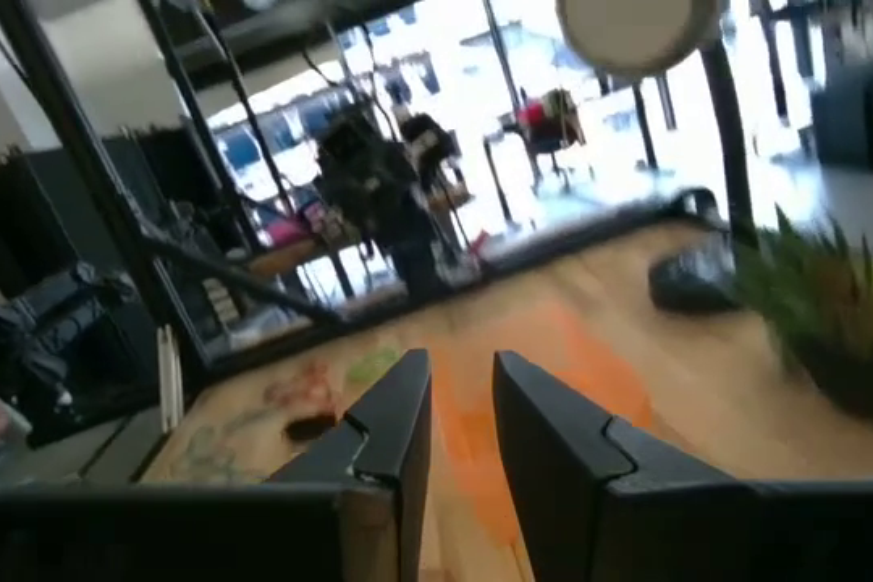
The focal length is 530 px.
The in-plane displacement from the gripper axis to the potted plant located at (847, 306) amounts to 218mm to the right and 53mm down.
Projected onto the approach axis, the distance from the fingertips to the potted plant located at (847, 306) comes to 164mm.
